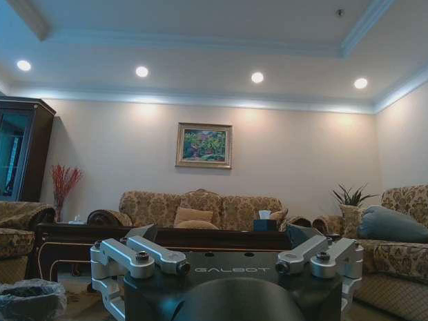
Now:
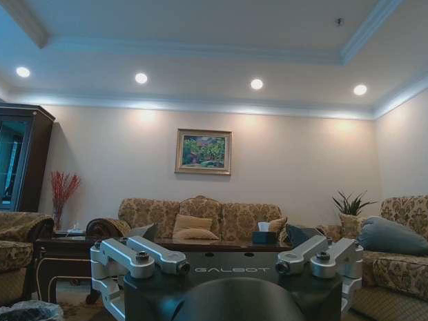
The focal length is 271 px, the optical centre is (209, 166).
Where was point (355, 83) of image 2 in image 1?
[356, 76]
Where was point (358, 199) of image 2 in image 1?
[359, 193]
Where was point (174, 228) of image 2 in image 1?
[175, 220]
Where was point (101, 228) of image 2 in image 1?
[101, 219]
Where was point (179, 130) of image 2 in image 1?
[179, 124]
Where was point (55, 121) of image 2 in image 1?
[56, 115]
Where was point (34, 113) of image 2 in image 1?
[35, 106]
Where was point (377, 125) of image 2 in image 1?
[378, 120]
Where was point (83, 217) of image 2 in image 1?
[84, 209]
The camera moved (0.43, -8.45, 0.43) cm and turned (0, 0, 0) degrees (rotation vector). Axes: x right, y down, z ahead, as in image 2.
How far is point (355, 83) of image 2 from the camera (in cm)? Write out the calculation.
In image 1: (356, 76)
Lens distortion: small
With the camera's turn undone = (356, 76) rotated by (0, 0, 0) degrees = (356, 76)
Disparity in y = 76 - 83 = -7 px, too small to triangulate
Depth by eye ~ 350.5 cm
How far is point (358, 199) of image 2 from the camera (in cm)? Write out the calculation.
In image 1: (359, 193)
Lens distortion: small
With the camera's turn undone = (359, 193) rotated by (0, 0, 0) degrees = (359, 193)
Disparity in y = 193 - 199 = -6 px, too small to triangulate
Depth by eye ~ 339.3 cm
